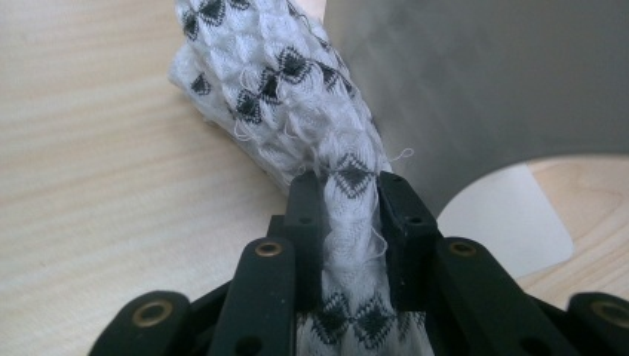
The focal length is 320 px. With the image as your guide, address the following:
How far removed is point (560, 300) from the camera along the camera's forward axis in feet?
0.457

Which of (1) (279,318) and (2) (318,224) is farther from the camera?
(2) (318,224)

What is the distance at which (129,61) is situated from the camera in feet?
0.532

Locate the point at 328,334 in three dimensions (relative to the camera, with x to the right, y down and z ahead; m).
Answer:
(0.003, 0.039, 0.079)

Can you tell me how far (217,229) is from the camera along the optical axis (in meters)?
0.133

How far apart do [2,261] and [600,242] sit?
0.255 metres

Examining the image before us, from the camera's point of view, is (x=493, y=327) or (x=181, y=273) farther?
(x=181, y=273)

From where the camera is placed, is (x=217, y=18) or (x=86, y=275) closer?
(x=217, y=18)

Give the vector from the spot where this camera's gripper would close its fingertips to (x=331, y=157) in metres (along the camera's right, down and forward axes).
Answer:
(-0.005, -0.013, -0.022)

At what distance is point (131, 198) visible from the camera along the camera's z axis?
5.26 inches

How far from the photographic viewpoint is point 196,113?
15.4 centimetres

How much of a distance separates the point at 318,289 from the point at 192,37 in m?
0.084

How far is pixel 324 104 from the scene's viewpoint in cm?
9.3

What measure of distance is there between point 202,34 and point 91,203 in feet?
0.280

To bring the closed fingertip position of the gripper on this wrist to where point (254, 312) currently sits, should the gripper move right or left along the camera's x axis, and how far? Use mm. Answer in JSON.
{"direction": "left", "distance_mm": 20}

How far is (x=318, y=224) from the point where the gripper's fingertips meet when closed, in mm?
38

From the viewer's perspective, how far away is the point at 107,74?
157 mm

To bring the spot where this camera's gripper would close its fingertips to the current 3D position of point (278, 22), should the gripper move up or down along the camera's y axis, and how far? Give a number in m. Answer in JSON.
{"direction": "up", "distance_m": 0.054}

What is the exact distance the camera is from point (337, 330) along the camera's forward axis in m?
0.079

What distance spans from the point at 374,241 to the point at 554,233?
0.387 feet

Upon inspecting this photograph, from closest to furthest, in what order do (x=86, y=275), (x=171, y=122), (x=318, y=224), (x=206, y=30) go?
(x=318, y=224) → (x=206, y=30) → (x=86, y=275) → (x=171, y=122)

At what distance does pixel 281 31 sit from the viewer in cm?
9.6

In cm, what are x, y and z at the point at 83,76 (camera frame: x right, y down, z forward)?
(-11.2, -5.0, 15.5)

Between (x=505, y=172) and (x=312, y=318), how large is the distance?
0.133 m

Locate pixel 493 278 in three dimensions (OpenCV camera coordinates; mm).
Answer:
(35, 20, 63)

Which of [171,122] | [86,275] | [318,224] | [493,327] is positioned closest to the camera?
[493,327]

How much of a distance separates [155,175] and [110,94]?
0.165 ft
